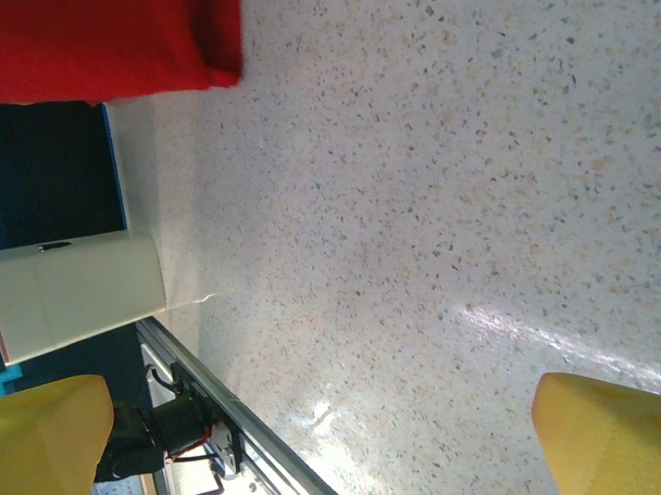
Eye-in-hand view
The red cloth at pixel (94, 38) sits 28 centimetres from the gripper's fingertips.
